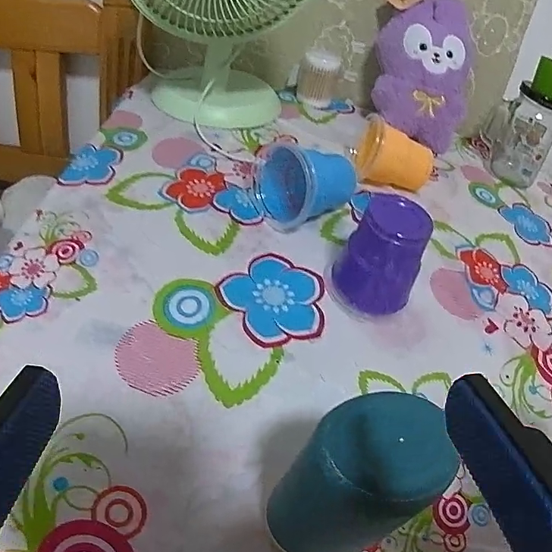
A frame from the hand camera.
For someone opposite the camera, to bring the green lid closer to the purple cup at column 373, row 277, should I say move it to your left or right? right
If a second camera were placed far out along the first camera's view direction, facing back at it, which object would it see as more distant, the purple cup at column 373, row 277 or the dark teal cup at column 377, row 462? the dark teal cup
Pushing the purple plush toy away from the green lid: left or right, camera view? left
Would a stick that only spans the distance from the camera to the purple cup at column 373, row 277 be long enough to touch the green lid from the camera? no
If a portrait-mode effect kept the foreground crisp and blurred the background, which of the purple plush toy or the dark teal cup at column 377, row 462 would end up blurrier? the purple plush toy
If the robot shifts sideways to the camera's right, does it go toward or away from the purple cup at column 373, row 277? toward
